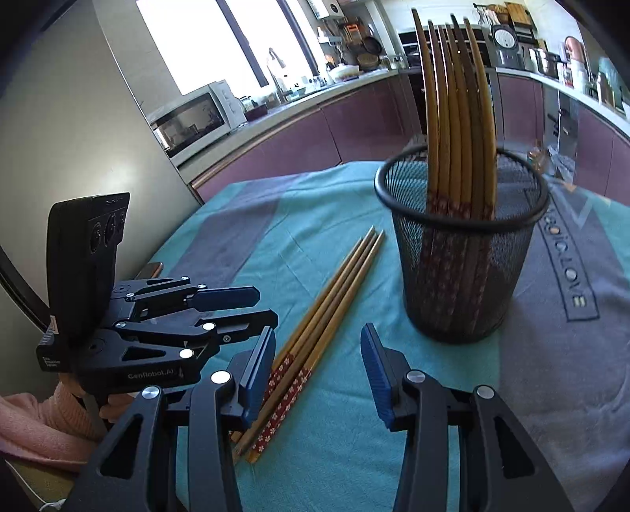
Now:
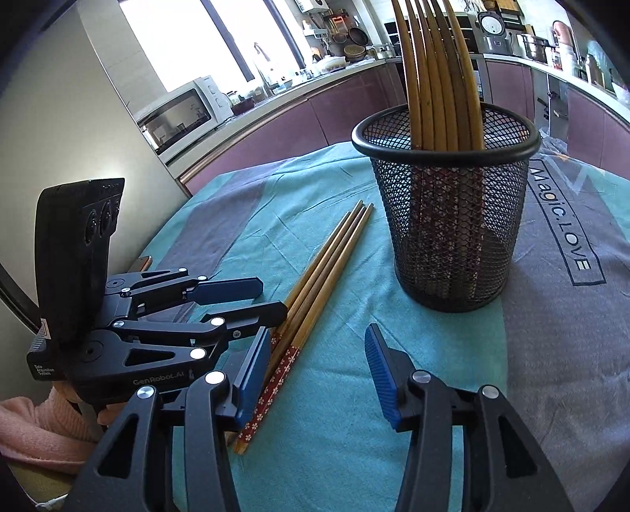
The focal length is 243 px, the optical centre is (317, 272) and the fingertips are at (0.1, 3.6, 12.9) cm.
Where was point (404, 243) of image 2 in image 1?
[413, 277]
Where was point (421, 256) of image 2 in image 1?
[428, 292]
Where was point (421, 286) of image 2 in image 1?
[426, 319]
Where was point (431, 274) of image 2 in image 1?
[436, 309]
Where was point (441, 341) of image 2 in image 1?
[441, 370]
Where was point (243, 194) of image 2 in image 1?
[257, 209]
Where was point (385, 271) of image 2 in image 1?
[394, 301]
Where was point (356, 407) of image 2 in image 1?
[360, 425]
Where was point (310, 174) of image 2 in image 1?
[325, 194]
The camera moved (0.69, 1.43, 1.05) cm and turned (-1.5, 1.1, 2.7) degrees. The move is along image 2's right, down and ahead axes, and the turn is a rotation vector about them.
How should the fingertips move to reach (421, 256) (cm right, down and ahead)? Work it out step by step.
Match in image 1: (428, 292)
Lens distortion: too large to triangulate
Depth ≈ 11.5 cm
Right of the camera ≈ 5.3 cm
Down from the camera ≈ -0.8 cm
Offset = (right, down, depth) - fingertips = (5.3, -0.8, 11.5) - (0.1, 3.6, 12.9) = (5.2, -4.4, -1.4) cm
Would the fingertips close on that exact spot? no
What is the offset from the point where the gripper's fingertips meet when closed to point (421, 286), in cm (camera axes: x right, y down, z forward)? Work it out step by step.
Match in image 1: (426, 319)
Lens distortion: too large to triangulate
Depth ≈ 12.7 cm
Right of the camera ≈ 5.9 cm
Down from the camera ≈ 0.8 cm
Offset = (right, down, depth) - fingertips = (5.9, 0.8, 12.7) - (0.1, 3.6, 12.9) = (5.8, -2.8, -0.2) cm
Would the fingertips close on that exact spot? no
